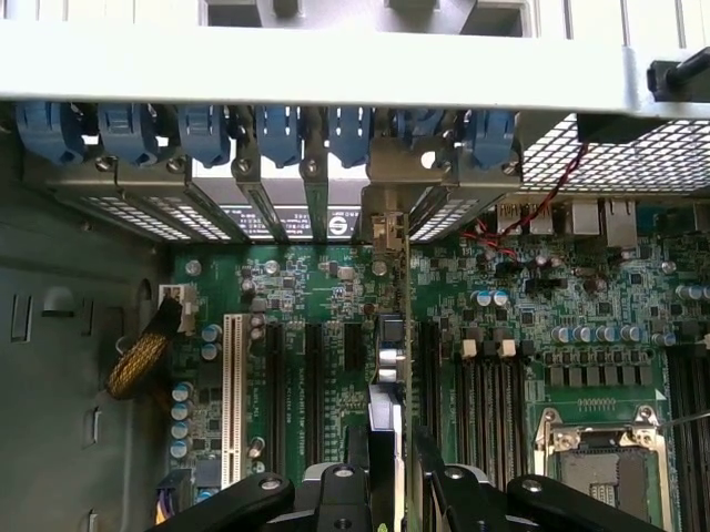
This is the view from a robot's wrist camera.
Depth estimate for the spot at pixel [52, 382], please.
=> ~14.4 cm
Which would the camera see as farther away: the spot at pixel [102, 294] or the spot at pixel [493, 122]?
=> the spot at pixel [102, 294]
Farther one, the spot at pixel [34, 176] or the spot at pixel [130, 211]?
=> the spot at pixel [130, 211]
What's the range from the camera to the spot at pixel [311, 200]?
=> ~15.4 cm
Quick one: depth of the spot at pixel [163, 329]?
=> ~17.3 cm
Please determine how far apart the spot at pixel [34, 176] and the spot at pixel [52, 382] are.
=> ~6.8 cm
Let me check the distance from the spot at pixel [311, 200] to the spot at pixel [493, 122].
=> ~6.5 cm
